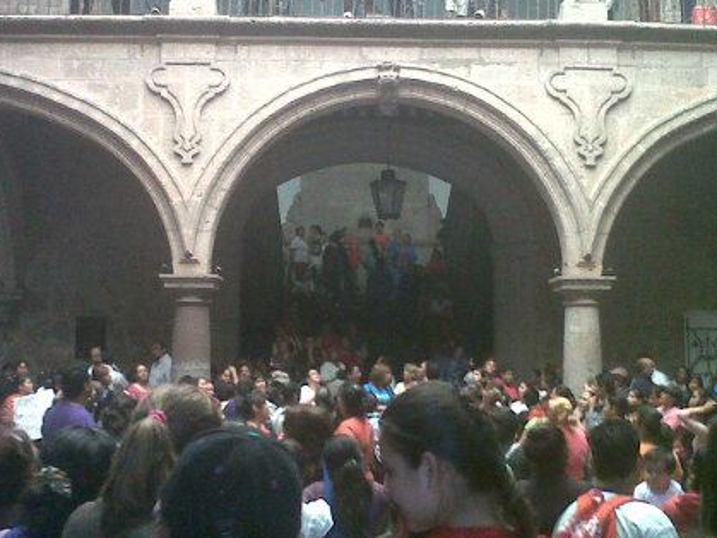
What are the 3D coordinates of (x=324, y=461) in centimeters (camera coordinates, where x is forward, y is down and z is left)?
(457, 83, 15)

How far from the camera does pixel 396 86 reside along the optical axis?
13.2 metres

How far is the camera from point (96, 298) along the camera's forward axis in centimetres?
1641

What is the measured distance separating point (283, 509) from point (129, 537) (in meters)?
0.54

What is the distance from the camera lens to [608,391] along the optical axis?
10357 millimetres

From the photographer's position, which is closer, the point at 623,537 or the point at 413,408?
the point at 413,408

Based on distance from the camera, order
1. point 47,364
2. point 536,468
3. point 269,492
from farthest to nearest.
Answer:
1. point 47,364
2. point 536,468
3. point 269,492

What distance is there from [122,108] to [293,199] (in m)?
12.4

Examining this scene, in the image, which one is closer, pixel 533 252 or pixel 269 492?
pixel 269 492

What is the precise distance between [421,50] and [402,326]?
21.5 feet

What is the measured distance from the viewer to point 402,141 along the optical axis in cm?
1644

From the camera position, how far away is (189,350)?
13.2 m

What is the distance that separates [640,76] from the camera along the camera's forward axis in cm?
1321

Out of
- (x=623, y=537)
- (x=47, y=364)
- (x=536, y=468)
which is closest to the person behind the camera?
(x=623, y=537)

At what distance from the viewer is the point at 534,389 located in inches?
435

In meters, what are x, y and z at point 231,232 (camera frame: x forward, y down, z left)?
(16.49, -0.57, 1.97)

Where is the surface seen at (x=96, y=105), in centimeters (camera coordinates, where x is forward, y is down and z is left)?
(1306, -201, 322)

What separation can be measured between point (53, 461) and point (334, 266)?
16.0 meters

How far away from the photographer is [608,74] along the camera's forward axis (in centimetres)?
1315

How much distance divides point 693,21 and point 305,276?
8.16 meters

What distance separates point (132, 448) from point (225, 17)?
35.5ft

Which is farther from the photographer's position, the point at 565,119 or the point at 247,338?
the point at 247,338

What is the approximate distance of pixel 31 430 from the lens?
8.63 m
